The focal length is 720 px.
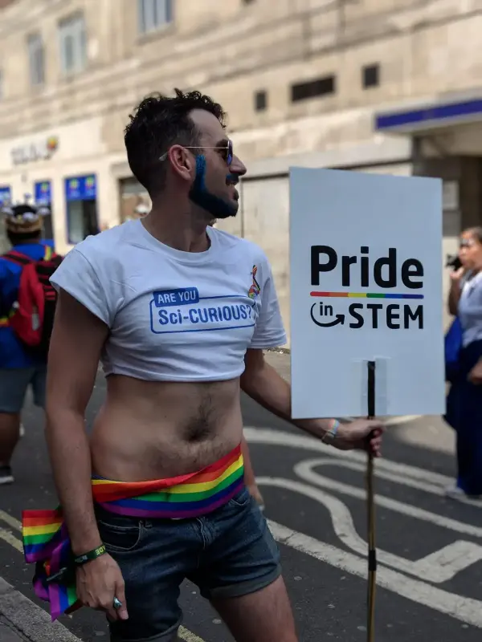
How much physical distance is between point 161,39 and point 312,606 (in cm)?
1379

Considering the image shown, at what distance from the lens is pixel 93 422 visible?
6.20ft

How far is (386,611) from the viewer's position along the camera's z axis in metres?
3.24

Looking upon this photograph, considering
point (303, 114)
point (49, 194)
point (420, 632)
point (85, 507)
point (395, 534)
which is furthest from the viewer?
point (49, 194)

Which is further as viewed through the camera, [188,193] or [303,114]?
[303,114]

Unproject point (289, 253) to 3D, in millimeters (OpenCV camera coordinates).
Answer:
(130, -180, 1927)

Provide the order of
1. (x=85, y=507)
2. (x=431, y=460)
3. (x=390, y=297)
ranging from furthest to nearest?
(x=431, y=460) → (x=390, y=297) → (x=85, y=507)

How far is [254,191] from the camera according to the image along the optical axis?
254 centimetres

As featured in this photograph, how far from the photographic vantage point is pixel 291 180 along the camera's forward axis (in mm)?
1865

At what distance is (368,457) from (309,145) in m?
10.5

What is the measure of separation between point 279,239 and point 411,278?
2.05 ft

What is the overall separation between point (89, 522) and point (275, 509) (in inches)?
114

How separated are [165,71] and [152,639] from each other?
47.4 ft

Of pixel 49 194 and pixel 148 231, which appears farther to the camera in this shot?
pixel 49 194

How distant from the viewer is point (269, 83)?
12633 mm

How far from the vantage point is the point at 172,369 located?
1.75 meters

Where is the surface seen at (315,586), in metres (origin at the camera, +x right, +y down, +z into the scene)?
(0.36, 1.27, 3.45)

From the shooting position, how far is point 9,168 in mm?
21656

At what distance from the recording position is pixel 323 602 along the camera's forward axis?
3.30 meters

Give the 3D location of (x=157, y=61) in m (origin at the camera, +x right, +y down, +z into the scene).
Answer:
(-1.74, -5.43, 15.04)

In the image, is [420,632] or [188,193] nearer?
[188,193]

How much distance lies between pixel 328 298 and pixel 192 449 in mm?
552

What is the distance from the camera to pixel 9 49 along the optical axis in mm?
20953
